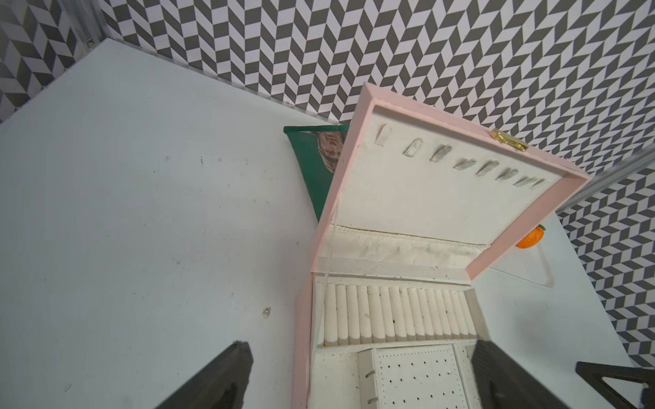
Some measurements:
Of the pair the point at (401, 347) and the point at (428, 205), the one farther out is the point at (401, 347).
Of the pair the point at (488, 48) and the point at (280, 365), the one farther out is the point at (488, 48).
Of the pair the point at (84, 118) and the point at (74, 344), the one farther out is the point at (84, 118).
In the real scene, the point at (109, 254) and the point at (488, 48) are separated by 62 cm, point to point.
